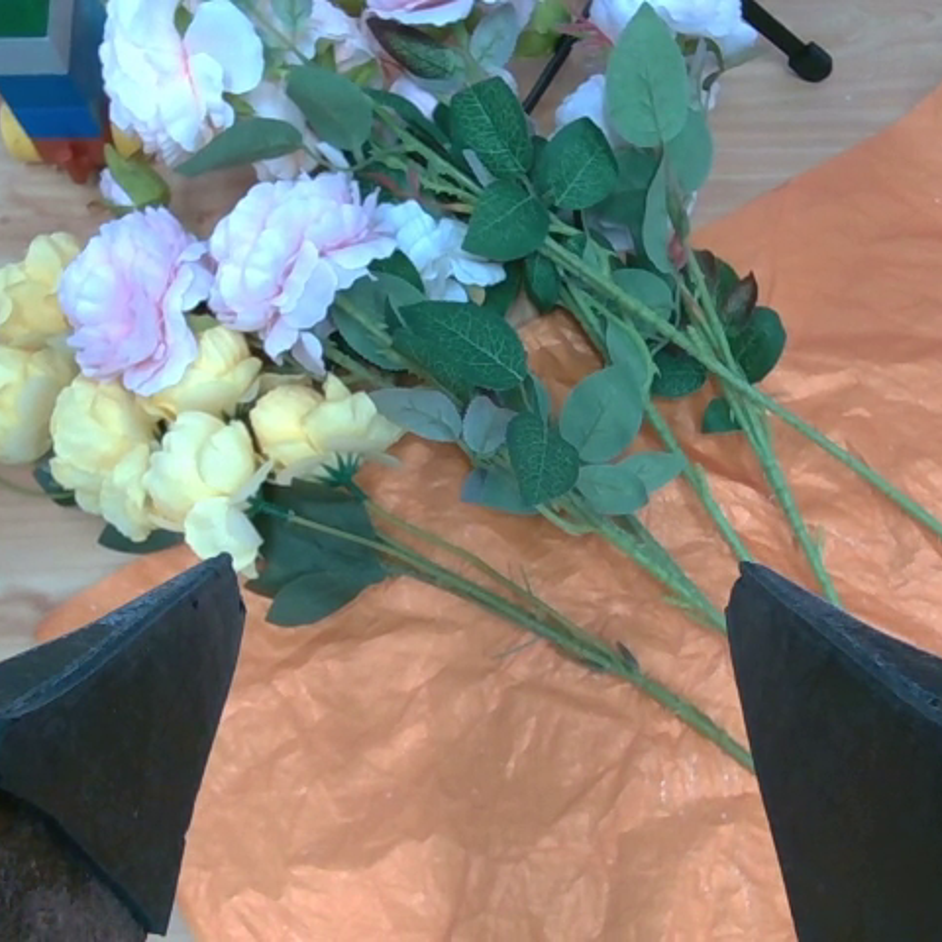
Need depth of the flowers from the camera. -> Around 11.7 inches
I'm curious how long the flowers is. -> Around 2.8 inches
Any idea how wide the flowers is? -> Around 1.8 inches
